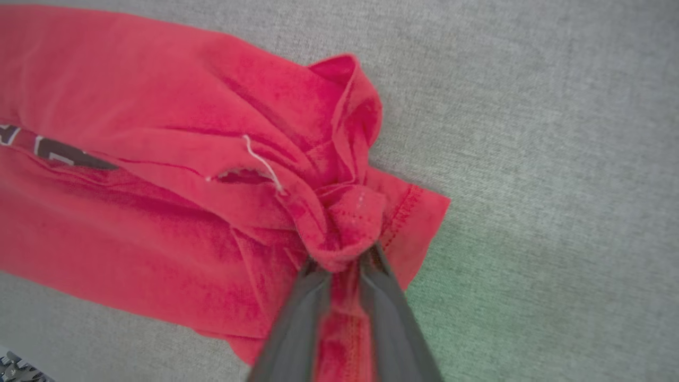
(1) In three-dimensional space, how far apart are the spot at pixel (508,294) and the spot at pixel (469,57) in cm? No need to be exact.
Solution: 10
(2) Give me the range from the camera to the spot at pixel (469,57). Use cm. No need to be exact.
Solution: 12
(3) 5 cm: is the spot at pixel (579,311) farther than that from the camera? Answer yes or no.
Solution: yes
(4) Between the spot at pixel (579,311) and the spot at pixel (118,210), what's the distance in cm? No need to be exact.
Solution: 21
(5) Q: distance between the spot at pixel (517,192) and the spot at pixel (632,153) in cm? No need to be exact.
Solution: 5
(6) Compute the depth of the spot at pixel (118,210) in camera coordinates. Use cm. No need to be exact.
Solution: 12
(7) Tell me how far into the scene the spot at pixel (508,294) sits, measured from the camera. Use cm. No need to be exact.
Solution: 11
